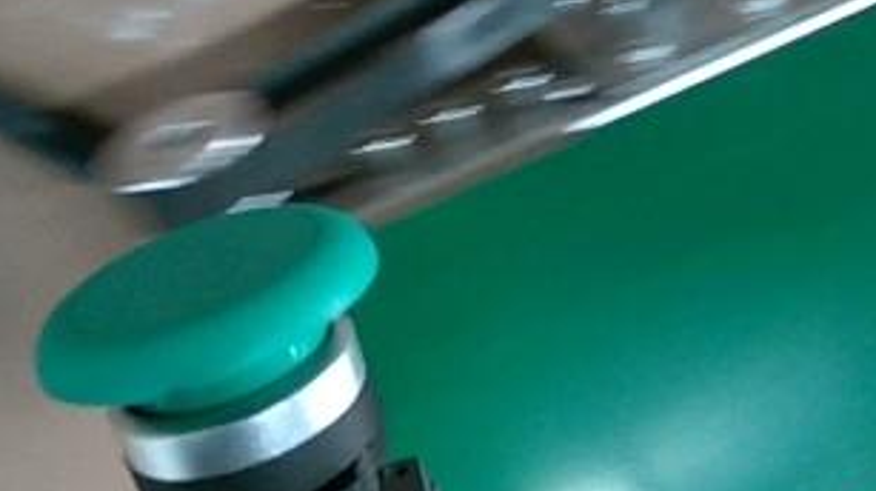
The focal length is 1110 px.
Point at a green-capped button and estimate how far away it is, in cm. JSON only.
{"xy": [212, 312], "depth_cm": 11.4}
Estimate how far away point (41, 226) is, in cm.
26.6
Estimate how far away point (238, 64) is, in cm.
25.7
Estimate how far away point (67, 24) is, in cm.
24.2
